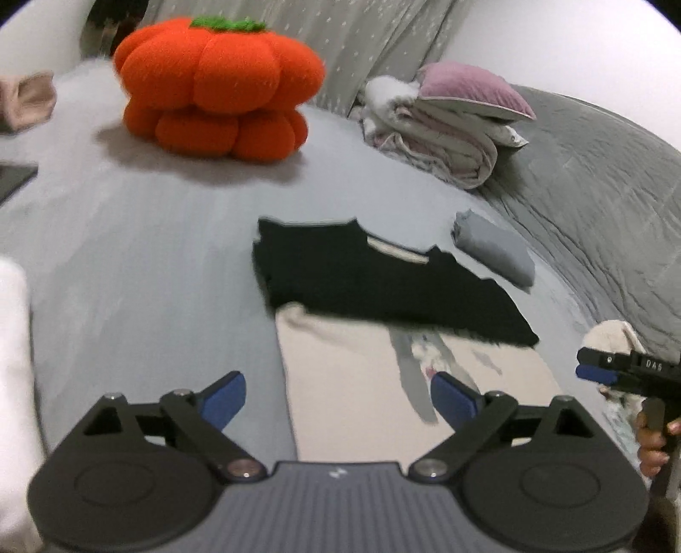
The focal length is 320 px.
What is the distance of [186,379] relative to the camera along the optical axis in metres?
0.188

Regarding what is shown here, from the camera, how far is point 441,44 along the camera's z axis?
184.2 centimetres

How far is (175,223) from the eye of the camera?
0.301 meters

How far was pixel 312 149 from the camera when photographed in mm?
703

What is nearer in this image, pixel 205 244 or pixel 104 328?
pixel 104 328

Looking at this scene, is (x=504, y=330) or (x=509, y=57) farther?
(x=509, y=57)

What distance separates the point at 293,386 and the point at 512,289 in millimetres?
516

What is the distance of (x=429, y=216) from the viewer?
2.171ft

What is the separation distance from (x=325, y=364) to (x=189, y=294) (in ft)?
0.409

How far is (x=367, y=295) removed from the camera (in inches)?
12.48

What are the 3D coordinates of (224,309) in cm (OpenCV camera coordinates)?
(-9.1, 0.7, 24.8)

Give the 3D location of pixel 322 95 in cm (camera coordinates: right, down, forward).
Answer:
(-10.7, -157.2, 207.0)

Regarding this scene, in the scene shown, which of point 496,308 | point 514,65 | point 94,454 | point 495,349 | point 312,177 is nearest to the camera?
point 94,454

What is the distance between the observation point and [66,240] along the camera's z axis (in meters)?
0.214

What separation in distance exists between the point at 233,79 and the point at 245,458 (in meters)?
0.434

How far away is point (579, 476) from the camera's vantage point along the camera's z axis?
0.148ft

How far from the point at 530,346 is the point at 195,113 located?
61.5 centimetres
